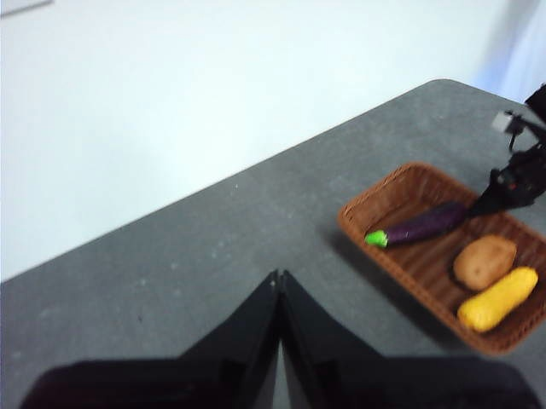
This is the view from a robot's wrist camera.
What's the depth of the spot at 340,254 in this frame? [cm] 73.1 cm
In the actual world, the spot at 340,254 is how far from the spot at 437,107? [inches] 22.5 in
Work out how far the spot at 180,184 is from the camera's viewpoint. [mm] 908 mm
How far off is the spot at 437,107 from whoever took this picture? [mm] 1053 mm
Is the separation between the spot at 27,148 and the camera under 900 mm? yes
